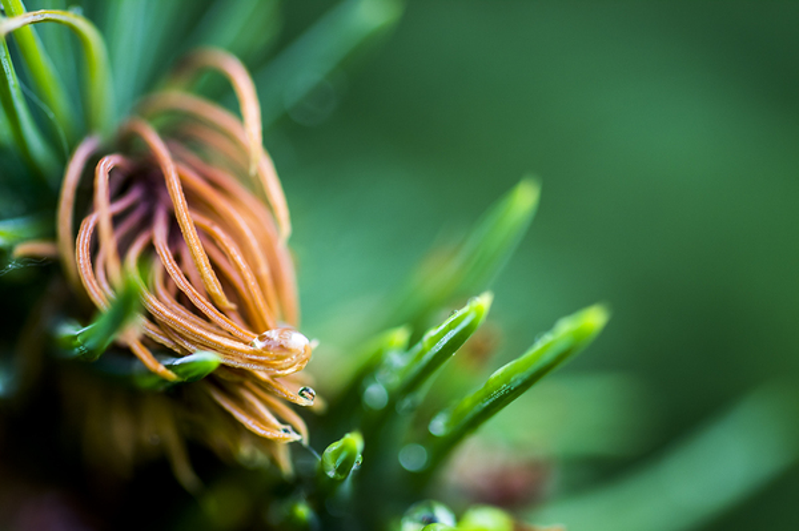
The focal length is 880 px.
**How wide is the green stem at (x=513, y=381), for grasping purposes?**
0.2 centimeters.

**Could you estimate how far the green stem at (x=513, y=381) is from the camera?
A) 5.3 centimeters
B) 7.5 centimeters**
A

